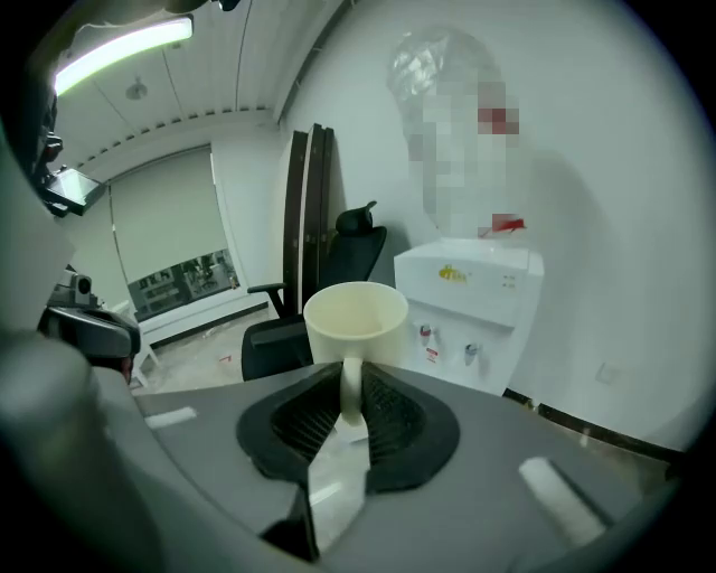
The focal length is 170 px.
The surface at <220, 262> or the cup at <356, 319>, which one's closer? the cup at <356, 319>
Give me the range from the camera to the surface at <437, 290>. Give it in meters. ~0.314 m
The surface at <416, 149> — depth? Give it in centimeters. ~31.1 cm
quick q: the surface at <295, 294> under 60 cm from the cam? no
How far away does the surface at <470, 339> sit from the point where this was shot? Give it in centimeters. ~30.0 cm
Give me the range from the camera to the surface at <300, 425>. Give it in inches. ~2.6 in
